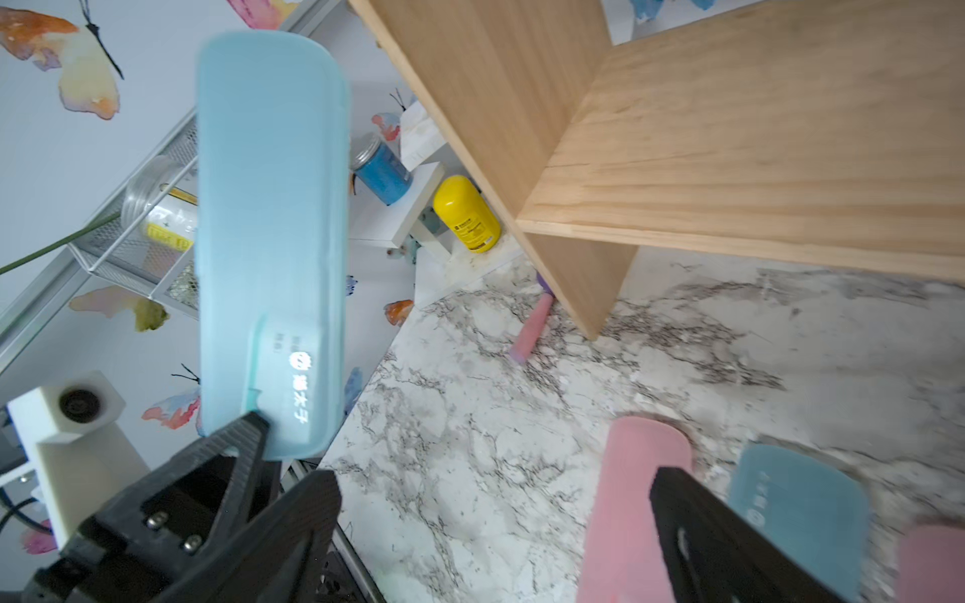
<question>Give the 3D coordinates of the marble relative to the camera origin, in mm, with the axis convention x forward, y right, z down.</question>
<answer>(303, 292, 50)</answer>
